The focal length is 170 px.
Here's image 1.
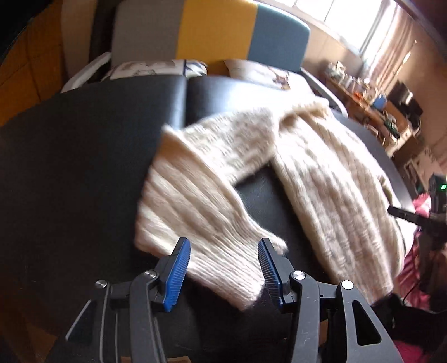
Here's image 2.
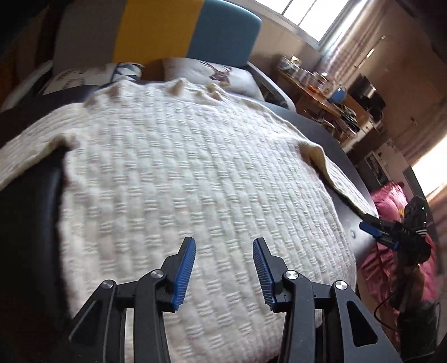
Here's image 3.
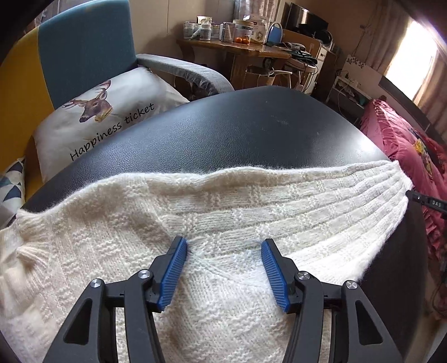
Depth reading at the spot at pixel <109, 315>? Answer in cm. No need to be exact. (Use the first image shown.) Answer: The spot at pixel <109, 315> sits about 5 cm away.
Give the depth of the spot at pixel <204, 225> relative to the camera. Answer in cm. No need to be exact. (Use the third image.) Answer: Maybe 12 cm.
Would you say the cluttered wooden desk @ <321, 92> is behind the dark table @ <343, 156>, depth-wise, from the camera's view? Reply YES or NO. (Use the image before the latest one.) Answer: YES.
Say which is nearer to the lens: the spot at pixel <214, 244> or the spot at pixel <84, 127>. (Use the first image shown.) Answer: It looks like the spot at pixel <214, 244> is nearer.
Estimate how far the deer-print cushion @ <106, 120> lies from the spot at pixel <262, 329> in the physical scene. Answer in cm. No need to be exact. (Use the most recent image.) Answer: They're about 52 cm apart.
